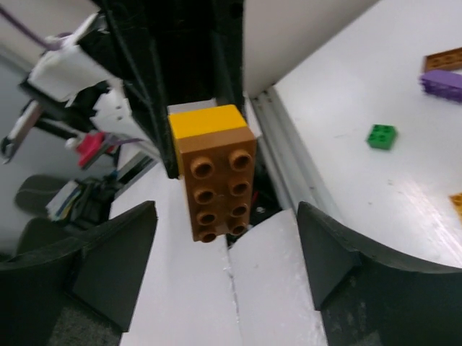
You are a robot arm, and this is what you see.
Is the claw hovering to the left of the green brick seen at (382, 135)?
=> yes
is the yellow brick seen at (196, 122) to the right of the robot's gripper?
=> no
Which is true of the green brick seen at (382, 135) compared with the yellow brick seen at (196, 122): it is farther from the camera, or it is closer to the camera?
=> farther
